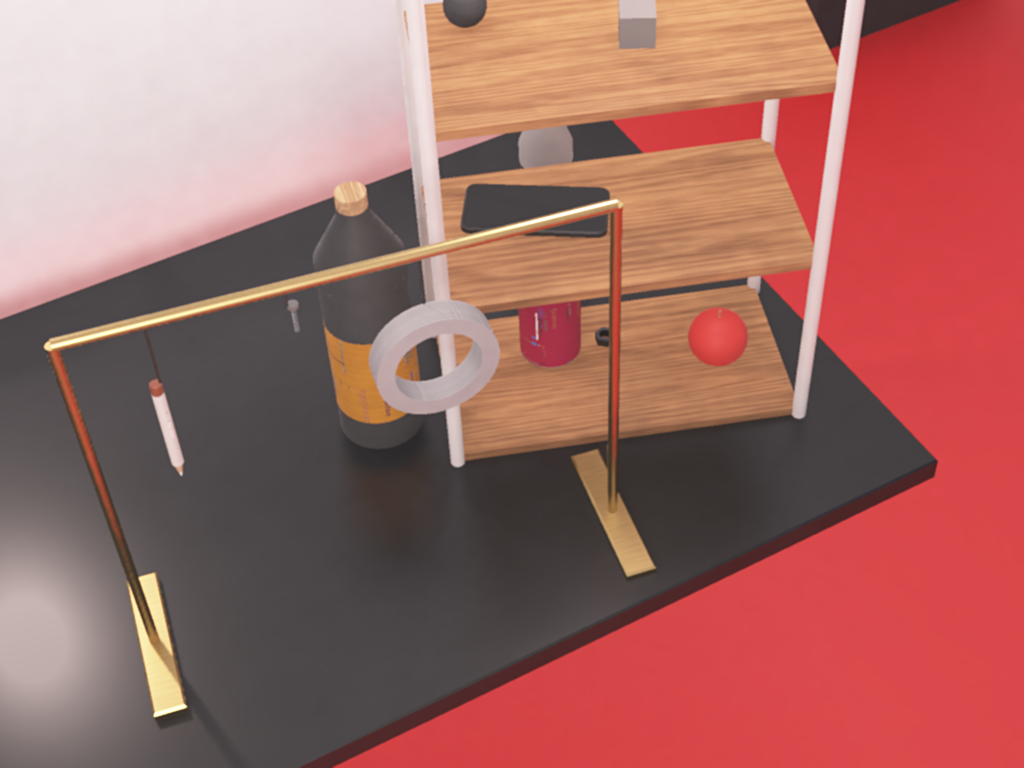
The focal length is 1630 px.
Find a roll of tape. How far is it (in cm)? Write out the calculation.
Pixel: (421, 329)
Edges: (376, 385), (490, 328)
Size in the image = √((490 − 376)² + (385 − 328)²) = 127 px
Physical size ≈ 10.5 cm
Distance from the camera = focal length × physical size ÷ size in the image = 1630 × 10.5 ÷ 127 = 134.8 cm
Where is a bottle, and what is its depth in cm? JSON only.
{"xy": [363, 319], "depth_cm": 155.0}
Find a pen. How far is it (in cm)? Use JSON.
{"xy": [166, 424], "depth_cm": 132.2}
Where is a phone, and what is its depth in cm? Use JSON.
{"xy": [531, 204], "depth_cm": 159.8}
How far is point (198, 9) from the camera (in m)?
1.803
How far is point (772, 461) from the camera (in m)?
1.658
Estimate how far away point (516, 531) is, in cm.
160.9
